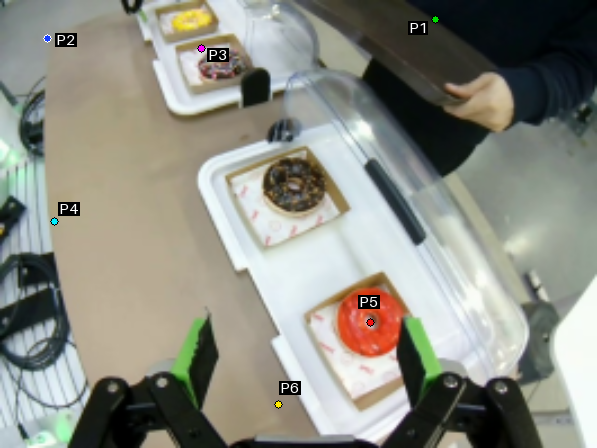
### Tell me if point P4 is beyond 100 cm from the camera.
nope

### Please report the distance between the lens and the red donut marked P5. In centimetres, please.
43.1 cm

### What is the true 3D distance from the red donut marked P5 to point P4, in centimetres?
50.1 cm

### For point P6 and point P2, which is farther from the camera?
point P2

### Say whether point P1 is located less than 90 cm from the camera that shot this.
yep

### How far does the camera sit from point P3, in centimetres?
60.8 cm

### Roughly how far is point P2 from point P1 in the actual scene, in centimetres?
187.4 cm

